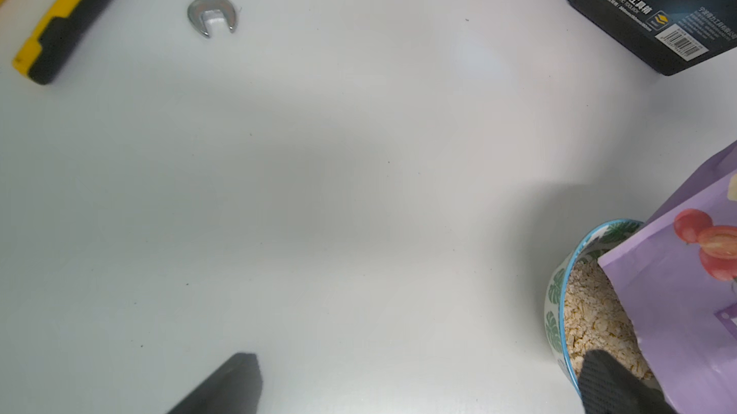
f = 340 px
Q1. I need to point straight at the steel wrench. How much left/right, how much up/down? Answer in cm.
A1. Left: 13.0 cm, then up: 7.8 cm.

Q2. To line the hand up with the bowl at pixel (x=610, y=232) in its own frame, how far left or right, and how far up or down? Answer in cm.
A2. Right: 13.0 cm, then down: 5.1 cm.

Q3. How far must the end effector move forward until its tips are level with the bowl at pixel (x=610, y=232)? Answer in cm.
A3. Approx. 12.6 cm.

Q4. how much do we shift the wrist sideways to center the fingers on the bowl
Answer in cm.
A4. Right: 13.0 cm.

